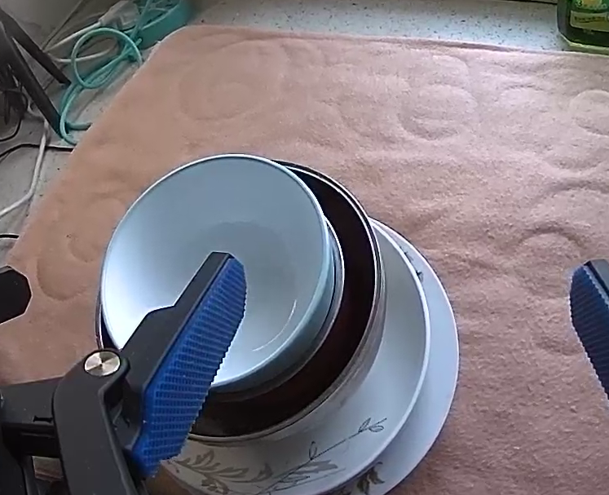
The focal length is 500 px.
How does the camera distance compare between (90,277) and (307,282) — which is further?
(90,277)

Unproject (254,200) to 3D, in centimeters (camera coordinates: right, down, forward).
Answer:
(-2.3, -2.1, 22.9)

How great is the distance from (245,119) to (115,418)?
14.80 inches

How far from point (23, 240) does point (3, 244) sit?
0.298 feet

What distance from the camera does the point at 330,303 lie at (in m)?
0.191

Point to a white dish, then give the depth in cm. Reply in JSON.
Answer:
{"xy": [405, 333], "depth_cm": 25.9}

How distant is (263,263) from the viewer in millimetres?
227

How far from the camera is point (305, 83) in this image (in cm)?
43.4

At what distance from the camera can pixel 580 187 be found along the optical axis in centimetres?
30.6

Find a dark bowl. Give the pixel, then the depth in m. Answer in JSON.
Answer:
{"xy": [356, 243], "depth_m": 0.210}

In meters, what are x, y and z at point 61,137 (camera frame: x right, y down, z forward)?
(-0.297, -0.113, 0.546)

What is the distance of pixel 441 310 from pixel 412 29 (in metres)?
0.350

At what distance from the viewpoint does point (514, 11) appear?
0.470 m

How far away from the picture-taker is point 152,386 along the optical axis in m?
0.083

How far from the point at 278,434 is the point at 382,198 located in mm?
204

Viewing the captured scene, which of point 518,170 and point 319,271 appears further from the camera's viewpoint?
point 518,170

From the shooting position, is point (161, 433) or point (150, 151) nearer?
point (161, 433)

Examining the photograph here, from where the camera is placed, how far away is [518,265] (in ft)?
0.966

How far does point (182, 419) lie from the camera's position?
9.3 centimetres
